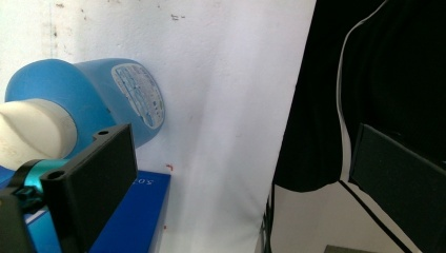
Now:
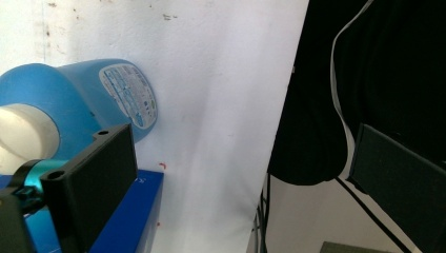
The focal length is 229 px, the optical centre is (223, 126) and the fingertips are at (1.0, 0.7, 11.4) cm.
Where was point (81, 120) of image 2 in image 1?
[98, 117]
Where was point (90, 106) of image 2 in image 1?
[106, 103]
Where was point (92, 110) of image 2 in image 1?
[108, 107]
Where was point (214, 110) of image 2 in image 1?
[221, 110]
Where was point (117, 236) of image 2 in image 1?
[127, 238]
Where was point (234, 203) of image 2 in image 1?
[239, 206]
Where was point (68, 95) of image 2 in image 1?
[85, 91]
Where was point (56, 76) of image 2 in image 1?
[73, 72]
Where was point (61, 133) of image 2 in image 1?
[79, 129]
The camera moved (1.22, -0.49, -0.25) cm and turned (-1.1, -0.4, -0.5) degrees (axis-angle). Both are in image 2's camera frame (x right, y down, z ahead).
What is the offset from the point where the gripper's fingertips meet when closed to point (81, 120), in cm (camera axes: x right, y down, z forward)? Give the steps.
Match in image 1: (98, 117)
Lens distortion: small
Without the rotation = (98, 117) rotated by (1.1, 0.4, 0.5) degrees = (100, 112)
Disparity in x = 100 − 81 = 19 px
Pixels from centre = 100 − 223 = -123 px
Depth = (focal length × move right − pixels from centre × move ahead) ÷ disparity = (229 × 1.22 − (-123) × (-0.25)) ÷ 19 = (279.38 − 30.75) ÷ 19 = 248.63 ÷ 19 = 13.1 cm
Right of the camera = (x − centre x) × depth ÷ focal length = (81 − 223) × 13.1 ÷ 229 = -8.1 cm
Down from the camera = (y − centre y) × depth ÷ focal length = (120 − 126) × 13.1 ÷ 229 = -0.3 cm
Offset = (right, down, depth) − fingertips = (-8.1, -0.3, 13.1) − (1.0, 0.7, 11.4) = (-9.1, -1.0, 1.7) cm
Between the fingers? no
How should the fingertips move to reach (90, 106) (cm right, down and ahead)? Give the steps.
Match in image 1: (106, 103)
Lens distortion: small
Without the rotation = (106, 103) rotated by (1.1, 0.4, 0.5) degrees = (108, 98)
Disparity in x = 108 − 90 = 18 px
Pixels from centre = 108 − 223 = -115 px
Depth = (focal length × move right − pixels from centre × move ahead) ÷ disparity = (229 × 1.22 − (-115) × (-0.25)) ÷ 18 = (279.38 − 28.75) ÷ 18 = 250.63 ÷ 18 = 13.9 cm
Right of the camera = (x − centre x) × depth ÷ focal length = (90 − 223) × 13.9 ÷ 229 = -8.1 cm
Down from the camera = (y − centre y) × depth ÷ focal length = (106 − 126) × 13.9 ÷ 229 = -1.2 cm
Offset = (right, down, depth) − fingertips = (-8.1, -1.2, 13.9) − (1.0, 0.7, 11.4) = (-9.1, -1.9, 2.5) cm
Between the fingers? no
